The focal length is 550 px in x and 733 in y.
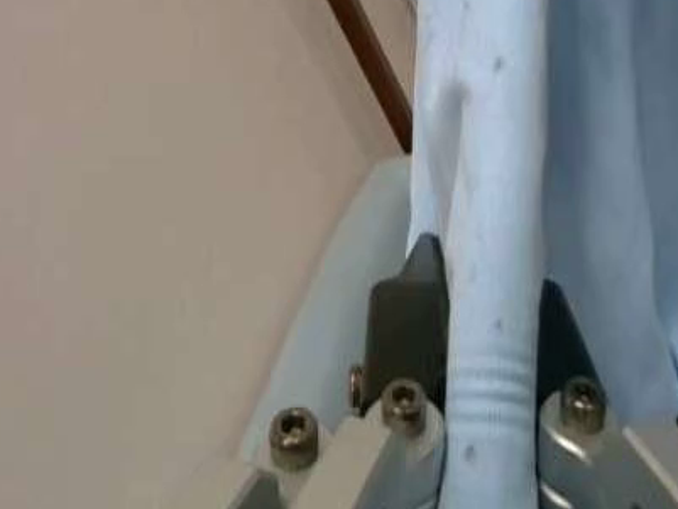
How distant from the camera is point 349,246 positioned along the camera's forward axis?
2.747 feet

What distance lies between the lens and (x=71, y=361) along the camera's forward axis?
22.77 inches

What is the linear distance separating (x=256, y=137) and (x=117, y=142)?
0.23 meters

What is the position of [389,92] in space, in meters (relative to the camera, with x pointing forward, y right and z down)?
(0.979, 0.092, -0.216)

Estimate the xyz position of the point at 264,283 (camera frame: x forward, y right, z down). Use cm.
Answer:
(80.2, -10.4, 3.2)

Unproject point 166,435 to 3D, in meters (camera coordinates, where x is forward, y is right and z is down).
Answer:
(0.645, -0.195, 0.156)

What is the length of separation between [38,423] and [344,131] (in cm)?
63.0

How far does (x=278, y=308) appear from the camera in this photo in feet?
2.67

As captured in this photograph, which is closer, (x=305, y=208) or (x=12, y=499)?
(x=12, y=499)

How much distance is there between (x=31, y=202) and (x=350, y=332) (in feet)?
1.24

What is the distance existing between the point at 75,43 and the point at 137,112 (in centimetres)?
8.2

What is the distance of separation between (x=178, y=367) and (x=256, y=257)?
0.18m

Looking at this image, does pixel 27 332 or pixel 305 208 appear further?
pixel 305 208

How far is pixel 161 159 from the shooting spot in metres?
0.70

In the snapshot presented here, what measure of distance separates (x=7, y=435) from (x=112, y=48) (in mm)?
338

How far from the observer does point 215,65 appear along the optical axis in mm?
802

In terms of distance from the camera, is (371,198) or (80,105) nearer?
(80,105)

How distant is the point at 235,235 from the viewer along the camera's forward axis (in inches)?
30.47

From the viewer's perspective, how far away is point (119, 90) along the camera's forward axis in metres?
0.67

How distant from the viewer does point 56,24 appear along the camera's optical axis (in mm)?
623

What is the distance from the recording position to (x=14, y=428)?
53.2cm
